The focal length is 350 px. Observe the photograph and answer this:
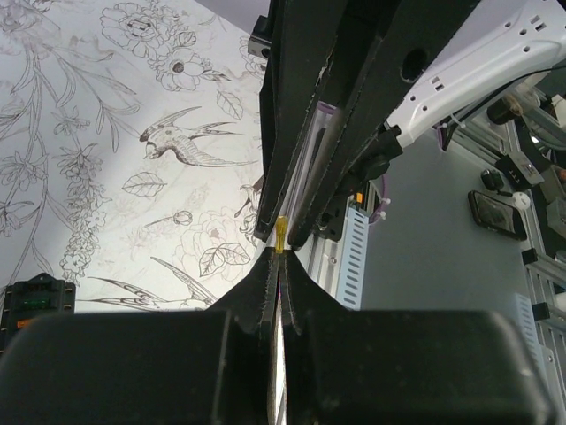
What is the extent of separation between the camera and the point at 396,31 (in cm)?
10.6

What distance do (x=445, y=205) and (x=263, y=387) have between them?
2.166 feet

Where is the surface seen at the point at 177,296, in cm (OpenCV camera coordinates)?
(-11.3, 8.8, 36.9)

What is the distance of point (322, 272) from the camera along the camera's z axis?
0.459 m

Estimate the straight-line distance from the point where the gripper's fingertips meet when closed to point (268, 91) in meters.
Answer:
0.078

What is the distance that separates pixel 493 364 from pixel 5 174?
0.437 meters

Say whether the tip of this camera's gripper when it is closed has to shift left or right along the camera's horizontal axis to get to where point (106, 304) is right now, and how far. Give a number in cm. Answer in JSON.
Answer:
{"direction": "left", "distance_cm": 16.7}

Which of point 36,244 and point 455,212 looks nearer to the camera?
point 36,244

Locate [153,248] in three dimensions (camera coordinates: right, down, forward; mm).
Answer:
(-143, 38, 380)

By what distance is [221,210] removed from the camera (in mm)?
438

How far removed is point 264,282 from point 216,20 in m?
0.616

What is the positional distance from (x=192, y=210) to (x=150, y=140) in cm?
10.7

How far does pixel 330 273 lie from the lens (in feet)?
1.523

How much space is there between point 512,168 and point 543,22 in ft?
1.667

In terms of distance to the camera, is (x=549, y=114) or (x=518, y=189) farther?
(x=549, y=114)

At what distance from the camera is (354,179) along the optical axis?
0.452 m

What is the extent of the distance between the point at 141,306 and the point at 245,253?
0.132 meters

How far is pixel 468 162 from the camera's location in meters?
0.752

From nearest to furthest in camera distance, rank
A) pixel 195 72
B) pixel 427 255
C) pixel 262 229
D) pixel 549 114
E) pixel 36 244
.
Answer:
pixel 262 229 < pixel 36 244 < pixel 195 72 < pixel 427 255 < pixel 549 114

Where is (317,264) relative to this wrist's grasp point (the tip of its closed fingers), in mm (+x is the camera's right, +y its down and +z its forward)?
(52, 49, 312)

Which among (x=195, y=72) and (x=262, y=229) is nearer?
(x=262, y=229)

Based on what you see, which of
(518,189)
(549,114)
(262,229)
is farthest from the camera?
(549,114)

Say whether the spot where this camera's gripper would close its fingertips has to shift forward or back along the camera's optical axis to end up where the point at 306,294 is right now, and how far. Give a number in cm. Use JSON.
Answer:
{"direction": "back", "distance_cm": 5.7}

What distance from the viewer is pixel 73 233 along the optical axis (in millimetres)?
350

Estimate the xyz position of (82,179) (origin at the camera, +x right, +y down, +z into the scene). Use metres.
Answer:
(-0.221, -0.038, 0.377)

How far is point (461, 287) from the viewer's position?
0.572m

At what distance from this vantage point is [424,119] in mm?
395
